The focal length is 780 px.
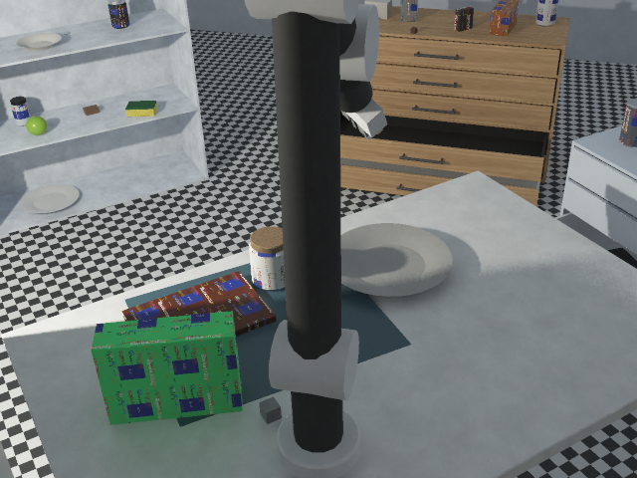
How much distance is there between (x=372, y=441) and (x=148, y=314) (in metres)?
0.511

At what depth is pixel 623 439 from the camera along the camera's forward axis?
200.2 cm

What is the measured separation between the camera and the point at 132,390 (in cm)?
123.0

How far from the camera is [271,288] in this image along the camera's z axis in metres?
1.539

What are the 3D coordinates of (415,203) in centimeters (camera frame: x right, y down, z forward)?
(22.5, -8.2, 180.8)

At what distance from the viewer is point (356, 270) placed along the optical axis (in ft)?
5.217

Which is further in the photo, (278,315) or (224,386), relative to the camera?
(278,315)

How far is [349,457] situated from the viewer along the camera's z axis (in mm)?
1157

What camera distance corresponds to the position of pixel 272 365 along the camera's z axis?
1072 millimetres

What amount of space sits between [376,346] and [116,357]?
464mm

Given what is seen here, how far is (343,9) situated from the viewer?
2.621 feet

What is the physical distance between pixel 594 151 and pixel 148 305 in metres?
1.336

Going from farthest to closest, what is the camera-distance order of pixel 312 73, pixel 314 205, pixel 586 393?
pixel 586 393
pixel 314 205
pixel 312 73

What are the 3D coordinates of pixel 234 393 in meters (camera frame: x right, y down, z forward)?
(-0.135, 0.249, 1.257)

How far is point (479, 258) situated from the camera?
5.315ft

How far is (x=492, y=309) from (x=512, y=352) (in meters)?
0.121

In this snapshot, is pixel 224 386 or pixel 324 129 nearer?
pixel 324 129
